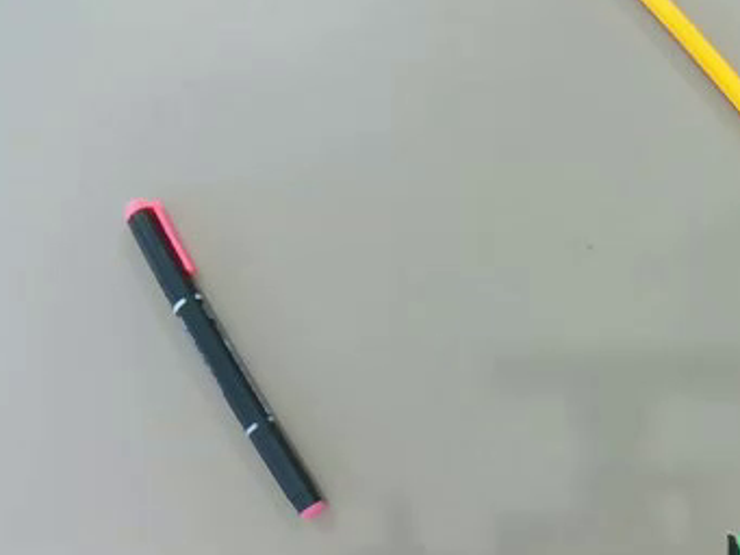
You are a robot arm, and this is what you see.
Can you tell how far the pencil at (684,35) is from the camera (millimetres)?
248
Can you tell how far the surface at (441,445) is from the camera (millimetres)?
253
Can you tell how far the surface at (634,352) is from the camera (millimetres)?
239
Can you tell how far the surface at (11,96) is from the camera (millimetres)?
349
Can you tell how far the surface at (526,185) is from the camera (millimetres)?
261
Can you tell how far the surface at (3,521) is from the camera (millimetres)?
307
